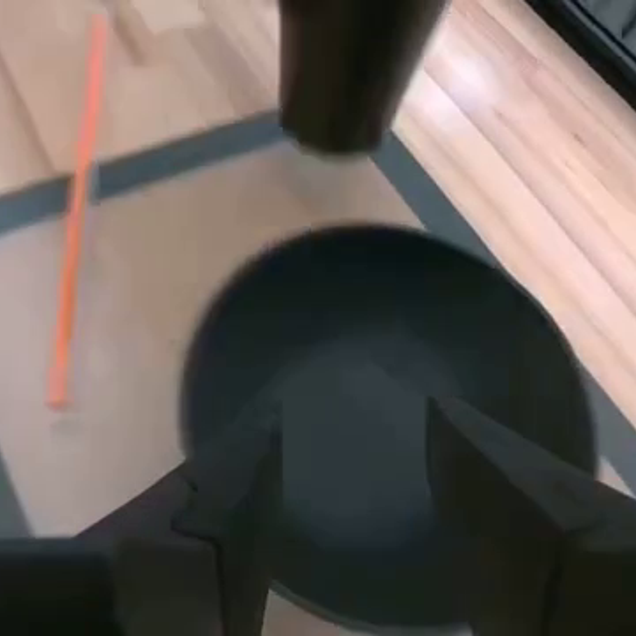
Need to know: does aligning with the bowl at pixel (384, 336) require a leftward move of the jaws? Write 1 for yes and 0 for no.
0
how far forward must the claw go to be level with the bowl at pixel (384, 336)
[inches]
Approximately 6 inches.
